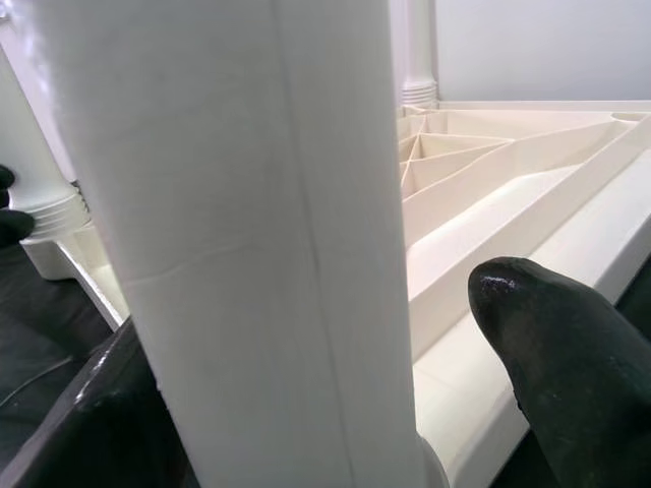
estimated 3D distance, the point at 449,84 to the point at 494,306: 20.7 inches
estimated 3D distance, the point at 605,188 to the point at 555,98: 10.2 inches
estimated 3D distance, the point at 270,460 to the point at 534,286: 2.3 inches
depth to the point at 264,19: 2.0 inches
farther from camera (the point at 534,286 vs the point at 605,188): the point at 605,188
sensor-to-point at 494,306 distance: 3.4 inches
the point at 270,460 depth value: 2.4 inches
